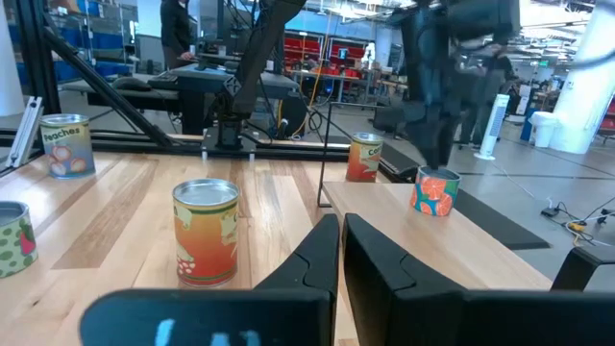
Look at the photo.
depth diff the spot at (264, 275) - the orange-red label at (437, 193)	-4 in
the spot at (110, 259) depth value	14 in
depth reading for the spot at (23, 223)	13 in
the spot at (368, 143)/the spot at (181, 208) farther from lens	The spot at (368, 143)
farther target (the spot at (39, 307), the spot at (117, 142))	The spot at (117, 142)
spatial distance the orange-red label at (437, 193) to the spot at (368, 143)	9 in
